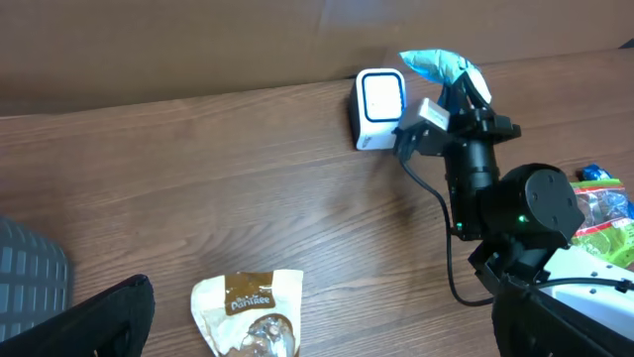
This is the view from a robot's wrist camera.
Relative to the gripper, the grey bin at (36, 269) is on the left.
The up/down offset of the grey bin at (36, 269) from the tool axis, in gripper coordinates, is 17.7 cm down.
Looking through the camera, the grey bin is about 35.9 cm away.
